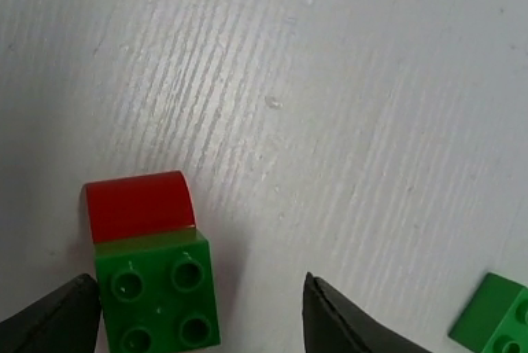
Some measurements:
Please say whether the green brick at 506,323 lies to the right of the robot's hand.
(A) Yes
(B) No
A

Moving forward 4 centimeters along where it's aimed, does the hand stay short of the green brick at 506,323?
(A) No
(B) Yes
A

